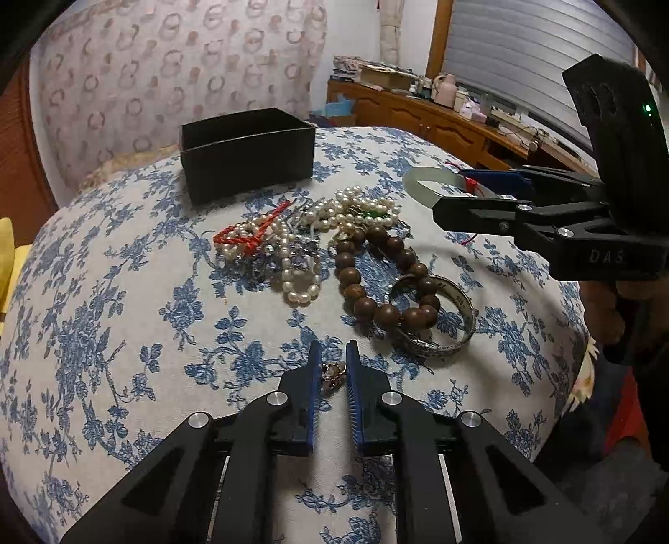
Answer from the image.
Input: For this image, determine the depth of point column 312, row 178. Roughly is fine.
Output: around 26cm
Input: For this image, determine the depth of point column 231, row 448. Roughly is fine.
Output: around 6cm
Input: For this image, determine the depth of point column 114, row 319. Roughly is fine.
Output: around 13cm
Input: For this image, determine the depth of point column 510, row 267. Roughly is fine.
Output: around 20cm
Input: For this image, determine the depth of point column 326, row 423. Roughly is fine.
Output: around 11cm
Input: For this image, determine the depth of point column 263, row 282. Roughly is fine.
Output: around 16cm
